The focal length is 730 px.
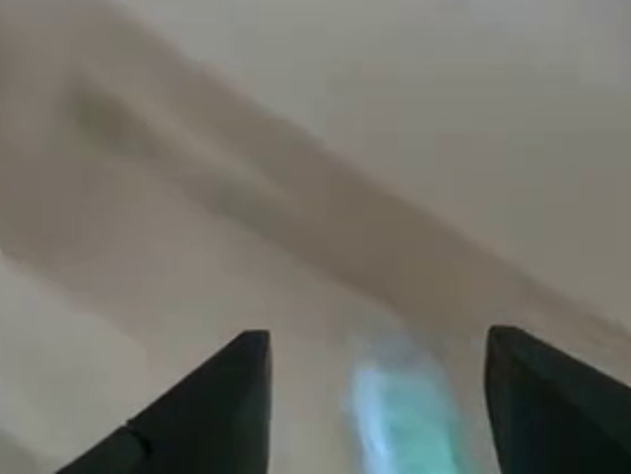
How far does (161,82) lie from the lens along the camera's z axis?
12.9 cm

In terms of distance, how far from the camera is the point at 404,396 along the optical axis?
0.131 metres

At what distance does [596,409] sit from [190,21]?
0.287ft

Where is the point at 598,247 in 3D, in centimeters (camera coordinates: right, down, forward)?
(4.4, 0.2, 11.3)

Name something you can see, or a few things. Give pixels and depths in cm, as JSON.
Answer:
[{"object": "loose toothbrush", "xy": [411, 457], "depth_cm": 13.3}]

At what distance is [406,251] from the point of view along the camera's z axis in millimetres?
124

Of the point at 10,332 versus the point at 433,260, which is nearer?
the point at 433,260

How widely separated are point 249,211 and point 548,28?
2.29 inches

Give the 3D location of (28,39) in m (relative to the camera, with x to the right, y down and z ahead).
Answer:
(-0.053, -0.036, 0.136)

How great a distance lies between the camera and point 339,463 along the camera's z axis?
0.142m

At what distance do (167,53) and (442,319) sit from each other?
0.215 ft

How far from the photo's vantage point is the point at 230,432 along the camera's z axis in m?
0.079

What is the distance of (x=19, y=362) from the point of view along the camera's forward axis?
16.3cm

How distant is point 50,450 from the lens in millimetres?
169

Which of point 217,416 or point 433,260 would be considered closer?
point 217,416

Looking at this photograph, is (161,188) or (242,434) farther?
(161,188)

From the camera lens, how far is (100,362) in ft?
0.508

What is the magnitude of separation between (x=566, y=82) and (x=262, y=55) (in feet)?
0.158
